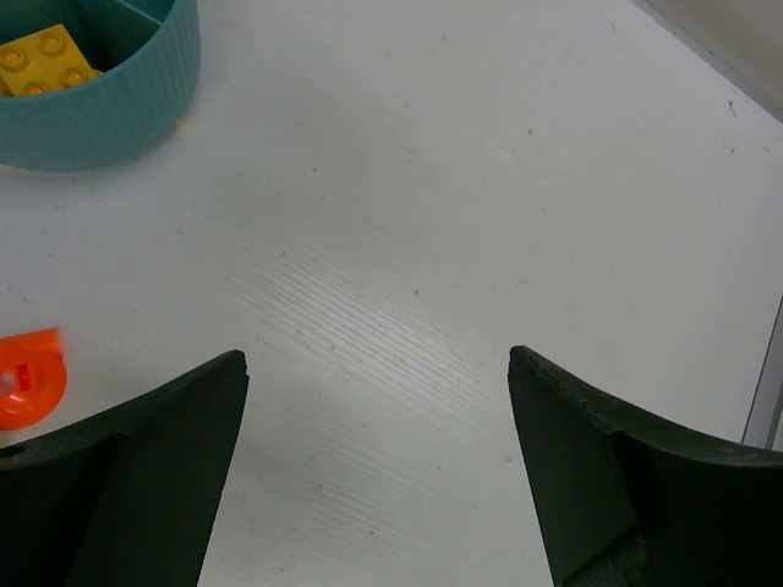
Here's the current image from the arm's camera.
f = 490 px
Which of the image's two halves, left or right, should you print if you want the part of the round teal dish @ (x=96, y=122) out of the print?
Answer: Right.
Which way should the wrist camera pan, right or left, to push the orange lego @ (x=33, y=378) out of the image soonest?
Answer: Right.
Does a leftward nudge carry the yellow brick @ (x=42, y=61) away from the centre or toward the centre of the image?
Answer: Away from the centre.
